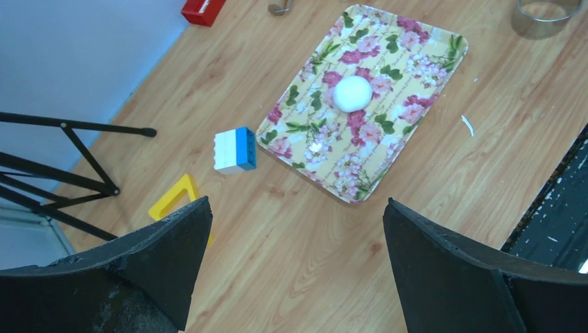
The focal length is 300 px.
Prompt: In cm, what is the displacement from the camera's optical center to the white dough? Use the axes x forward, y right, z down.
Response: (43.8, 7.7, -11.0)

